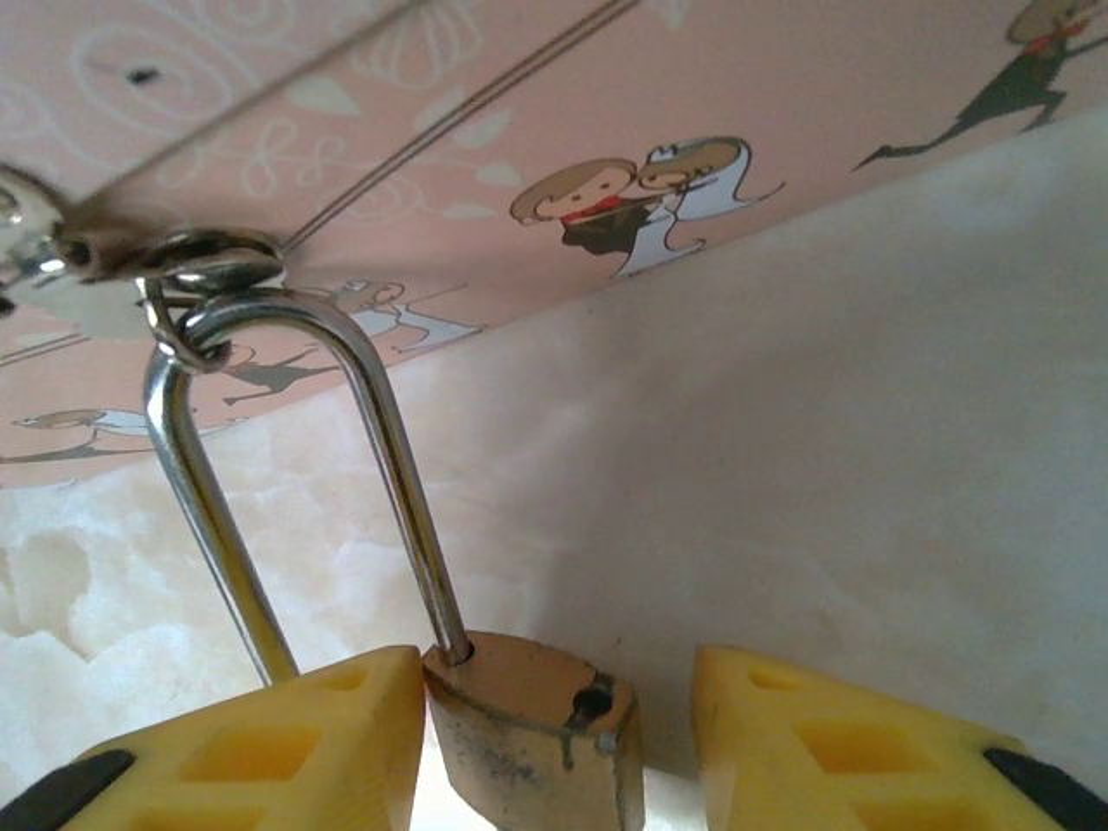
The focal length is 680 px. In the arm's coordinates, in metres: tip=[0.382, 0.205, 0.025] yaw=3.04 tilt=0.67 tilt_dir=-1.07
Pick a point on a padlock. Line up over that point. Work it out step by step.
Padlock: at (528, 717)
Where the gripper would land: (558, 680)
Offset right in the image ≈ -0.001 m
Offset up in the image ≈ -0.003 m
Image right, in the arm's axes = (cos(yaw), sin(yaw)) = (cos(3.04), sin(3.04)) = (-0.995, 0.101)
Image up, in the arm's axes = (-sin(yaw), cos(yaw)) = (-0.101, -0.995)
Move = offset right * image right + offset up * image up = -0.001 * (-0.995, 0.101) + (-0.003) * (-0.101, -0.995) = (0.001, 0.003) m
Target = tip + move = (0.382, 0.205) + (0.001, 0.003) = (0.383, 0.208) m
Length of the move = sqrt(0.001^2 + 0.003^2) = 0.003 m
Lined up before the move (within 0.02 m)? 0.003 < 0.02, so yes
